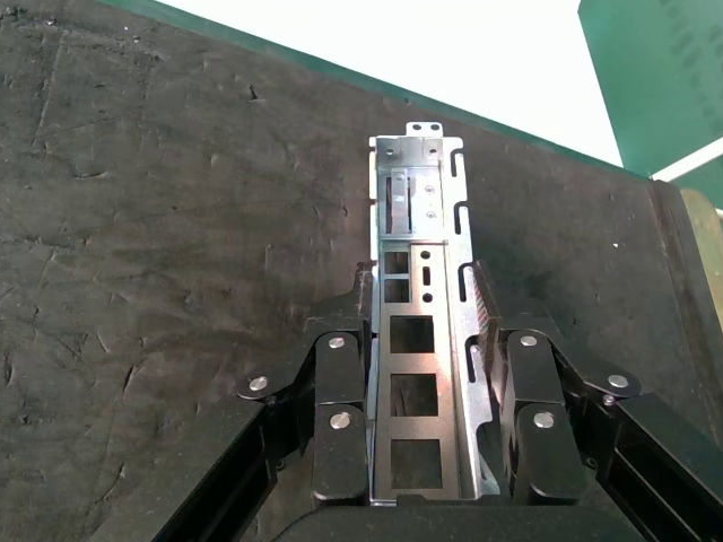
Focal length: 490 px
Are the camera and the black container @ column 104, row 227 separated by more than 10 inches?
no
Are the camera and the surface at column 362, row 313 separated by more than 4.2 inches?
yes
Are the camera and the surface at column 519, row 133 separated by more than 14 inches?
no
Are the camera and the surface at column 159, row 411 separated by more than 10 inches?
no
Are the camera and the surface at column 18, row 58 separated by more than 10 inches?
no
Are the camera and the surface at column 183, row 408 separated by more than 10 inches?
no
